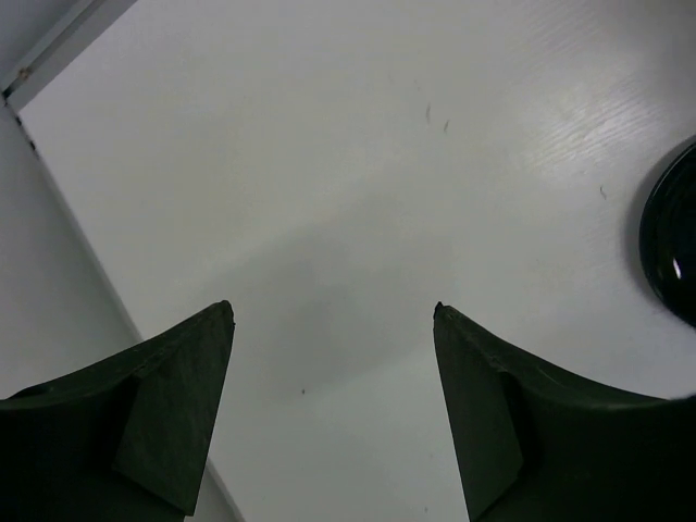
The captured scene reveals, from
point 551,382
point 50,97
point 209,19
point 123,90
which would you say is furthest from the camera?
point 50,97

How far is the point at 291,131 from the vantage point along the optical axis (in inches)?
13.82

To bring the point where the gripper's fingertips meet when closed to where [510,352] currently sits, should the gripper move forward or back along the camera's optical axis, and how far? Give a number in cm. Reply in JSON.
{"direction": "back", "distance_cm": 5.0}

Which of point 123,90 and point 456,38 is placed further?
point 123,90

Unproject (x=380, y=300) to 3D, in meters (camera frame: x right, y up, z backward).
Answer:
(0.023, -0.033, -0.357)

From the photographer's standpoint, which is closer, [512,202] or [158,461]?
[158,461]

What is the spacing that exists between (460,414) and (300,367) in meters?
0.29

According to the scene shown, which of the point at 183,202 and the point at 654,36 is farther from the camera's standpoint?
the point at 183,202

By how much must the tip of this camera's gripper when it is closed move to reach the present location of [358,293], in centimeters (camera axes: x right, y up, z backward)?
(1.2, -0.8, -21.2)

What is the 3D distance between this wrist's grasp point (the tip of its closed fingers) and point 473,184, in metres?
0.21

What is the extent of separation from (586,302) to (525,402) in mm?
277

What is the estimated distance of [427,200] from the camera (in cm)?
33.2

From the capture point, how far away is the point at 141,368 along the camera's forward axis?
88 millimetres

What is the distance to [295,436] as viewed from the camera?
0.41 meters

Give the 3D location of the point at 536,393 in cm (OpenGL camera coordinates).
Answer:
(3.2, -2.3, -7.4)

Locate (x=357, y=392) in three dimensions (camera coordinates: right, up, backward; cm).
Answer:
(0.5, -11.6, -37.9)

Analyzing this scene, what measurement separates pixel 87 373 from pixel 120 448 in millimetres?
19

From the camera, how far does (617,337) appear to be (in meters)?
0.31

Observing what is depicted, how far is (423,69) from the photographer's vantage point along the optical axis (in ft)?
1.03

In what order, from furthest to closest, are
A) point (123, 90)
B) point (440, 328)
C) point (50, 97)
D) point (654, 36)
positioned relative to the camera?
point (50, 97) > point (123, 90) > point (654, 36) > point (440, 328)

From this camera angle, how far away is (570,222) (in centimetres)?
30.7

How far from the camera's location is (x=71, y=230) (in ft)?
1.69

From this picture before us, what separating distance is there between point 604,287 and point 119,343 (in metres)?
0.51

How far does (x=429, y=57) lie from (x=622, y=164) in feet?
0.51

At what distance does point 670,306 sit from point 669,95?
14.0 cm

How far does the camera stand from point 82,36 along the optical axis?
39.3cm

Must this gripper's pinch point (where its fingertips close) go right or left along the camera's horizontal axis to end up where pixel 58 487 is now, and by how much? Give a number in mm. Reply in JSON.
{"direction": "left", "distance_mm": 37}
